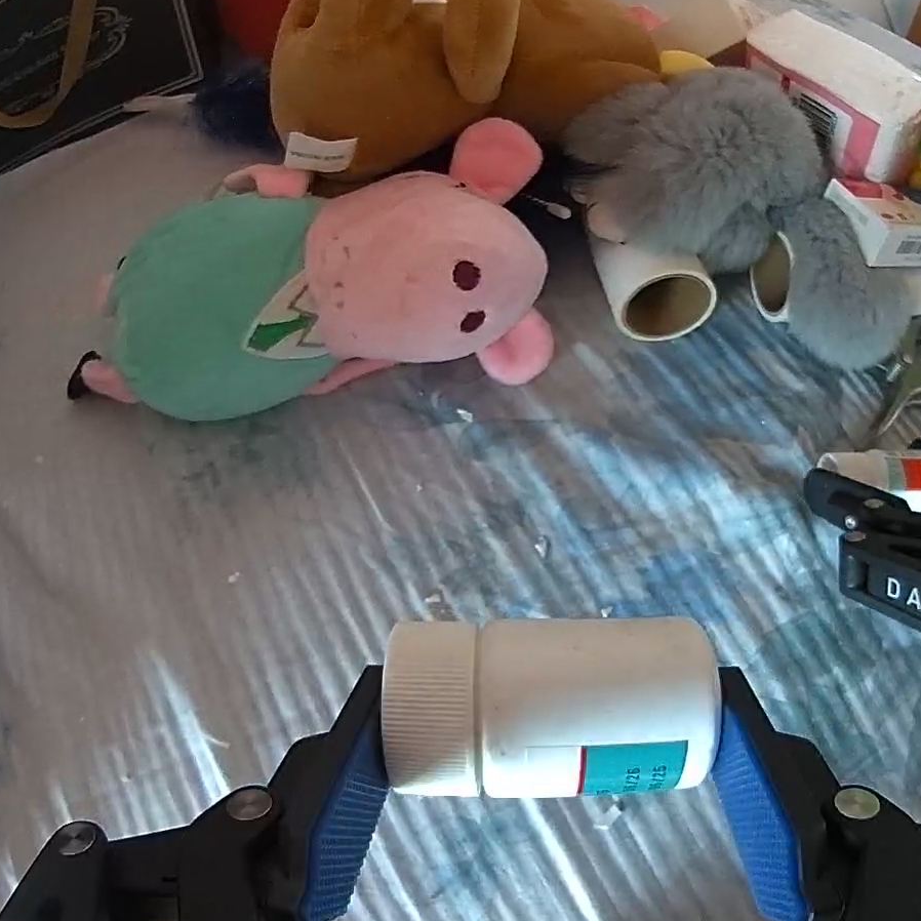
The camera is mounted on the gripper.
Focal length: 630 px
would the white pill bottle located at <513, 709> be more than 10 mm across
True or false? true
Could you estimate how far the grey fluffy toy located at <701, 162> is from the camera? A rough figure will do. 207 mm
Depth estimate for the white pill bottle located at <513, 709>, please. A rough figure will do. 97 mm
